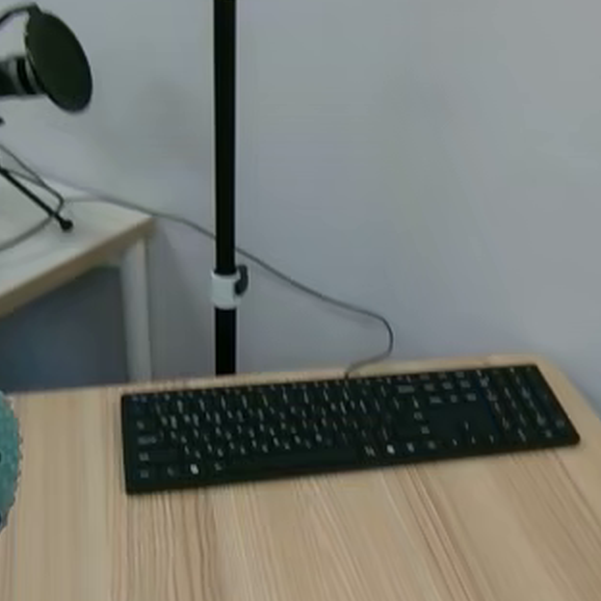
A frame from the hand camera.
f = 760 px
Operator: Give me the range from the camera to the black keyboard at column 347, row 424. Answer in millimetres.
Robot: 683 millimetres
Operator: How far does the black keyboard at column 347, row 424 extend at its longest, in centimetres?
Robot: 40.7 centimetres
